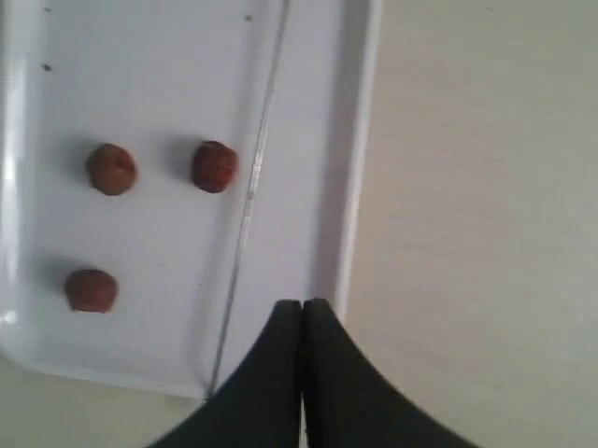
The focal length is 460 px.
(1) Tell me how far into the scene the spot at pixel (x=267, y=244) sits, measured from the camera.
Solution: About 25.4 cm.
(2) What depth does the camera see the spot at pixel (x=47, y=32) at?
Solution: That's 25.0 cm.
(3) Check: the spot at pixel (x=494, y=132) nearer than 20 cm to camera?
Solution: no
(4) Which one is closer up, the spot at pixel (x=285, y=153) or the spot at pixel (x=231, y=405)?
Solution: It looks like the spot at pixel (x=231, y=405) is nearer.
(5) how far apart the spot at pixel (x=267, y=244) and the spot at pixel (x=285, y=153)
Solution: About 5.1 cm apart.
